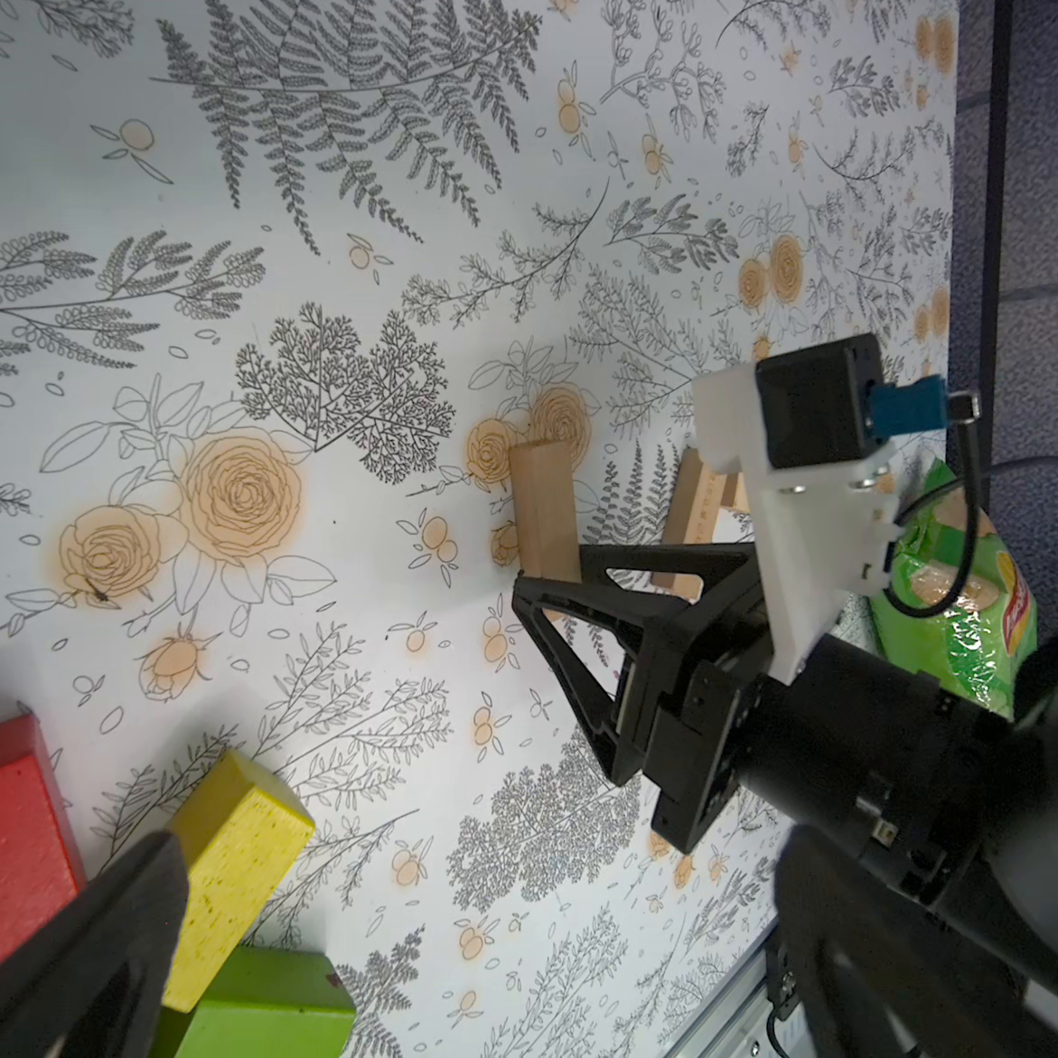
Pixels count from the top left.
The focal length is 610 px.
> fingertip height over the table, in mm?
approximately 139 millimeters
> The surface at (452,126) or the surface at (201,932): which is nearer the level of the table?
the surface at (452,126)
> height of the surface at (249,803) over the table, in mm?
approximately 29 millimeters
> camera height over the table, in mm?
approximately 211 millimeters
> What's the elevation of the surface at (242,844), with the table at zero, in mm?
approximately 29 millimeters
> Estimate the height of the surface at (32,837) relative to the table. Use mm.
approximately 28 millimeters
